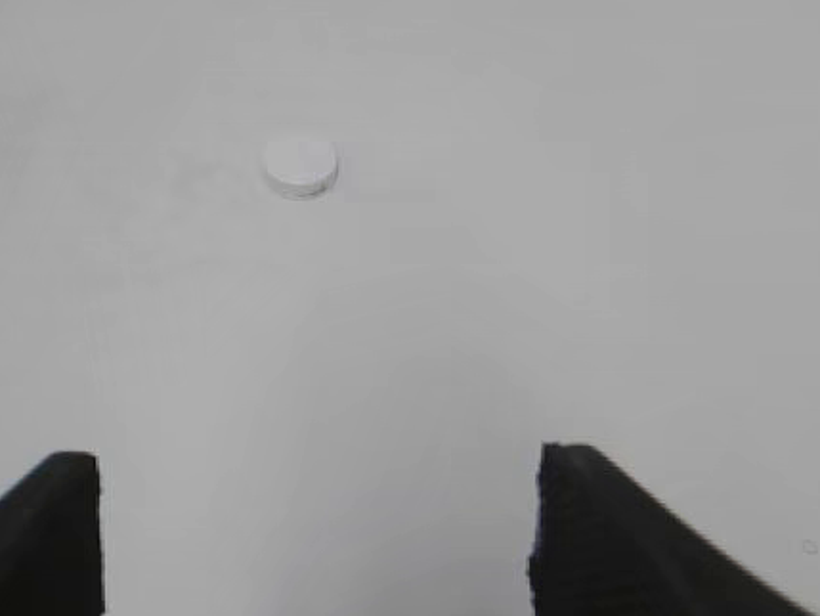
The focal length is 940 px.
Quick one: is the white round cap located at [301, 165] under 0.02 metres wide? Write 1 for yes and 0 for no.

0

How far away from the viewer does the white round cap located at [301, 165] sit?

roughly 48.5 centimetres

